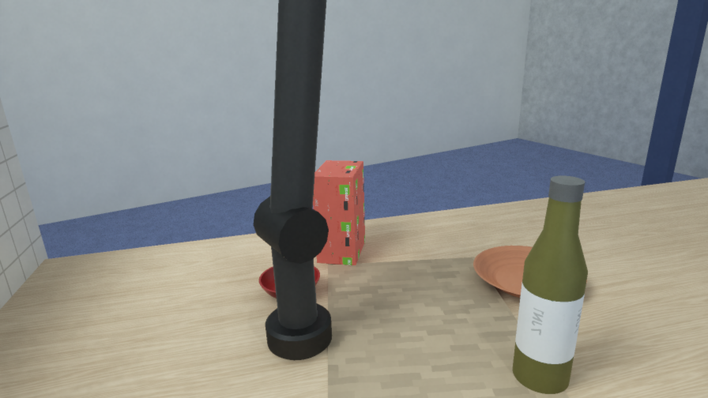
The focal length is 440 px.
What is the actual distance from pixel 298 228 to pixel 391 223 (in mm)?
462

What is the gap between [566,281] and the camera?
428mm

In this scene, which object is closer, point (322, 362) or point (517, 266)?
point (322, 362)

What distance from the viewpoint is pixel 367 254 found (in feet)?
2.615

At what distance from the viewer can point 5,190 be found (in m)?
0.714

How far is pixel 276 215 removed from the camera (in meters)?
0.492

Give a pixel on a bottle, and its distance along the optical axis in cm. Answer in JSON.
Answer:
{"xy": [552, 294], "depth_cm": 43.6}

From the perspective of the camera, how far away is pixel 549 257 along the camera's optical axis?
17.09 inches

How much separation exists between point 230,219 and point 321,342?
93.96 inches

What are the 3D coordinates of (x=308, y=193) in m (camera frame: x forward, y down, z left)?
(0.494, -0.007, 0.051)

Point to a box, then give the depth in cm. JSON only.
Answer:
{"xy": [340, 210], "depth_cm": 72.6}

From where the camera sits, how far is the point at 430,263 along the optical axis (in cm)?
75.7

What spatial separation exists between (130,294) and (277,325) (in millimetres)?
296

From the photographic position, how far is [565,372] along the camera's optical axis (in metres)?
0.469

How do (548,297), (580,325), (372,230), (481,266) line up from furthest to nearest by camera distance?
(372,230) → (481,266) → (580,325) → (548,297)

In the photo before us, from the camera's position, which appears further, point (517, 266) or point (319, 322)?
point (517, 266)

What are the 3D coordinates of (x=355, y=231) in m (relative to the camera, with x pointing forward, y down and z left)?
(0.739, 0.055, -0.002)

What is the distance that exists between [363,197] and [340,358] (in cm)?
33.2

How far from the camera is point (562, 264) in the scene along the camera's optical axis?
42.9 cm
